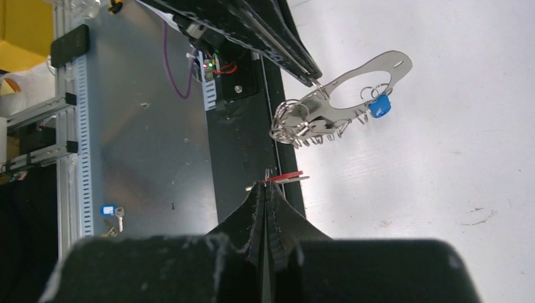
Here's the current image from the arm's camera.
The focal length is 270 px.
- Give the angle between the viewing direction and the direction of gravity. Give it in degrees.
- 23°
